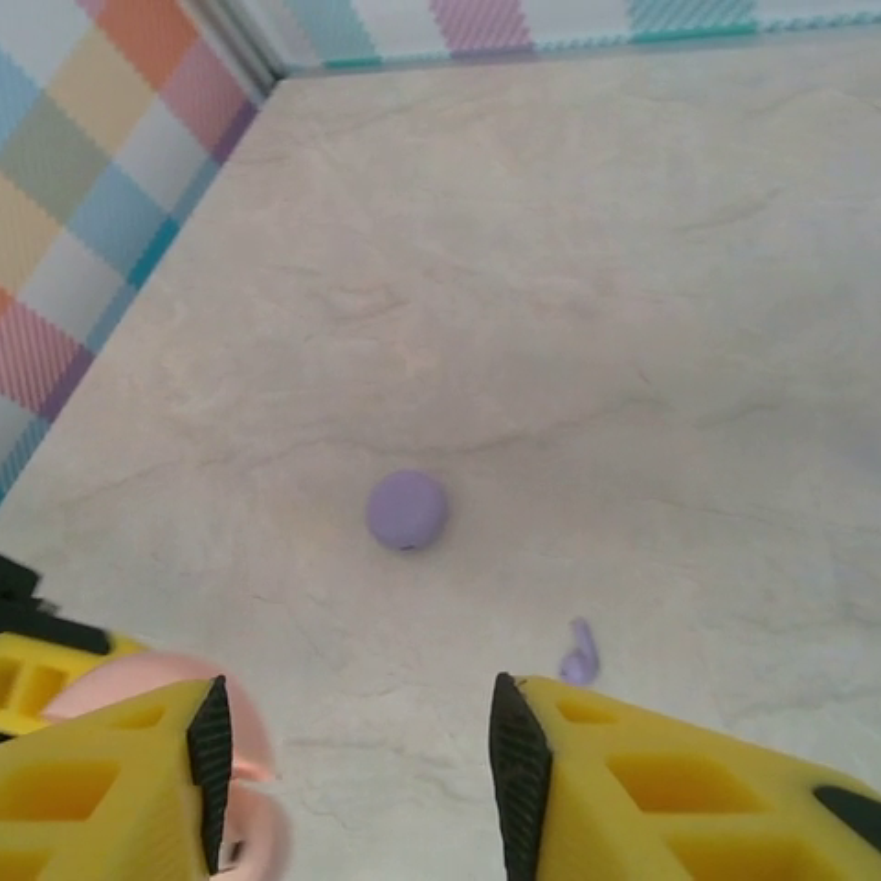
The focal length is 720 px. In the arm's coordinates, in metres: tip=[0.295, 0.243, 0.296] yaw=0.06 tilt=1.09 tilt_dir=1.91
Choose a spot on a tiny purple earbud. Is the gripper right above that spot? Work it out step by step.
Tiny purple earbud: at (579, 650)
Spot straight below the gripper: (674, 838)
Error right in the picture ≈ -0.026 m
Error up in the picture ≈ 0.083 m
Picture right, in the arm's axes = (cos(yaw), sin(yaw)) = (cos(0.06), sin(0.06)) = (0.998, 0.060)
Picture up, in the arm's axes = (-sin(yaw), cos(yaw)) = (-0.060, 0.998)
Move = error right × picture right + error up × picture up = -0.026 × (0.998, 0.060) + 0.083 × (-0.060, 0.998) = (-0.031, 0.081) m
New position = tip + move = (0.295, 0.243) + (-0.031, 0.081) = (0.264, 0.324) m
Distance to move = √((-0.031)² + 0.081²) = 0.087 m
Lined up (within 0.02 m)? 0.087 ≥ 0.02, so no
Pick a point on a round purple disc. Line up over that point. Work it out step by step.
Round purple disc: at (406, 509)
Spot straight below the gripper: (674, 838)
Error right in the picture ≈ -0.108 m
Error up in the picture ≈ 0.175 m
Picture right, in the arm's axes = (cos(yaw), sin(yaw)) = (cos(0.06), sin(0.06)) = (0.998, 0.060)
Picture up, in the arm's axes = (-sin(yaw), cos(yaw)) = (-0.060, 0.998)
Move = error right × picture right + error up × picture up = -0.108 × (0.998, 0.060) + 0.175 × (-0.060, 0.998) = (-0.118, 0.168) m
New position = tip + move = (0.295, 0.243) + (-0.118, 0.168) = (0.177, 0.411) m
Distance to move = √((-0.118)² + 0.168²) = 0.205 m
Already lined up (within 0.02 m)? 0.205 ≥ 0.02, so no
